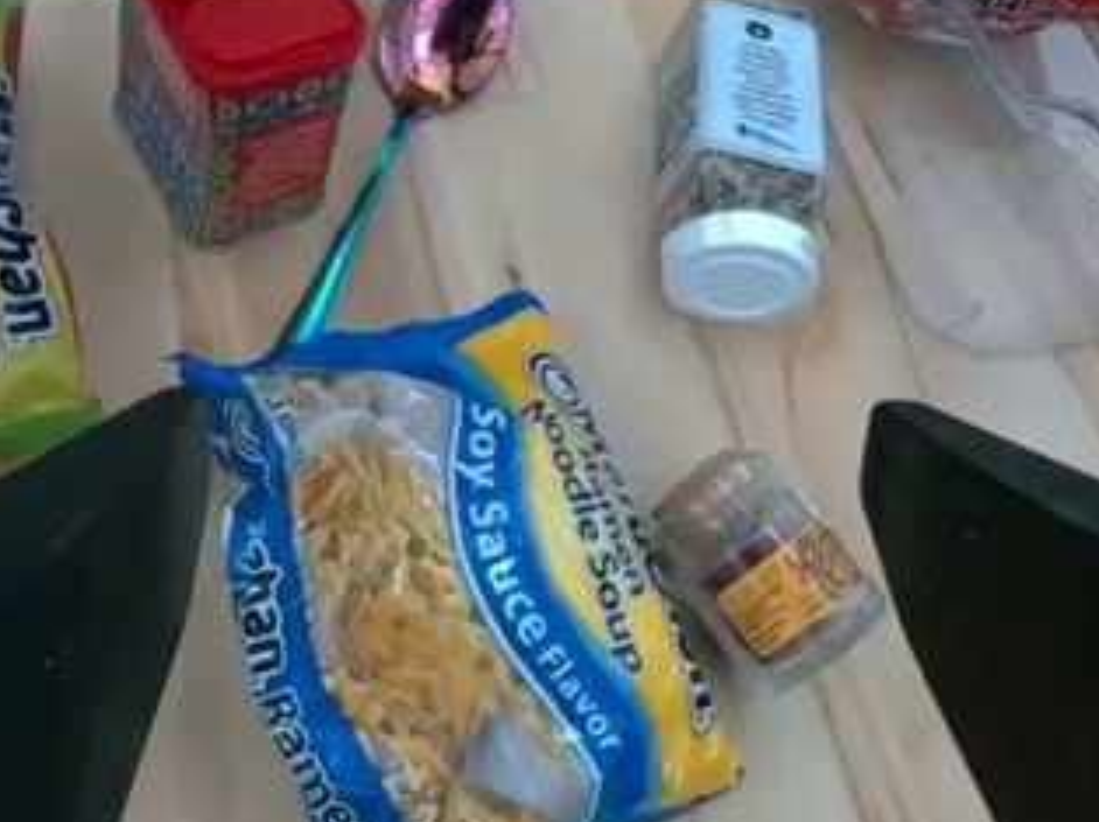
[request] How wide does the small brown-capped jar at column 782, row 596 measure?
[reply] 3.8 centimetres
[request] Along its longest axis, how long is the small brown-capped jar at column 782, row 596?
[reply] 5.4 centimetres
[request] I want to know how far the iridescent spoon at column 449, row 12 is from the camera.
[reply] 36.9 centimetres
